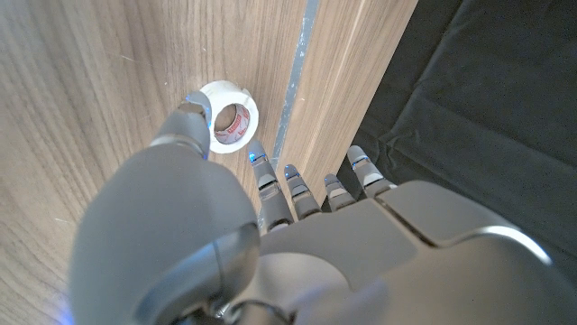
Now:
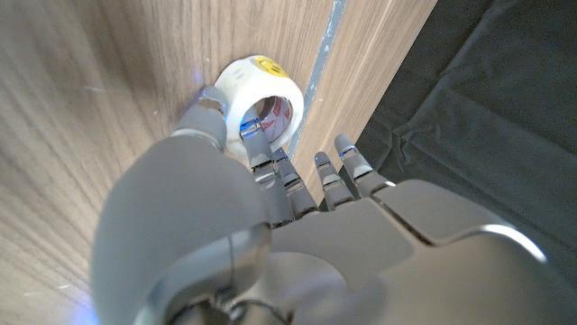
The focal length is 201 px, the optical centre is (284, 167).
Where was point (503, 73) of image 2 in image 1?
[465, 82]
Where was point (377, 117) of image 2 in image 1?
[363, 127]
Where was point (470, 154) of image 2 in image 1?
[447, 156]
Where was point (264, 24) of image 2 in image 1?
[247, 29]
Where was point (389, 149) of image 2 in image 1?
[377, 155]
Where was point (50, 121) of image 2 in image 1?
[98, 75]
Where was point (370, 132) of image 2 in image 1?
[359, 140]
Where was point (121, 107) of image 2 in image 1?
[142, 74]
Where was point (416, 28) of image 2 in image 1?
[390, 48]
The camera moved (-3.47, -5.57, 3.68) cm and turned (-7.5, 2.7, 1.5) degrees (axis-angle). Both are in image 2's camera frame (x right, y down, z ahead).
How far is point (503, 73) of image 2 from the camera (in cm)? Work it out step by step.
In image 1: (465, 82)
Lens distortion: small, but non-square pixels can throw off triangulation
Estimated depth ≈ 28.5 cm
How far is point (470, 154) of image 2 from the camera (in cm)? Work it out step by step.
In image 1: (447, 156)
Lens distortion: small
Without the rotation = (447, 156) rotated by (7.5, -2.7, -1.5) degrees = (434, 126)
Disparity in x = 434 − 470 = -36 px
Pixels from centre = 434 − 284 = 150 px
Depth = (focal length × move right − pixels from centre × move ahead) / disparity = (201 × (-3.47) − 150 × 3.68) / (-36) = (-697.47 − 552) / (-36) = -1249.47 / (-36) = 34.7 cm
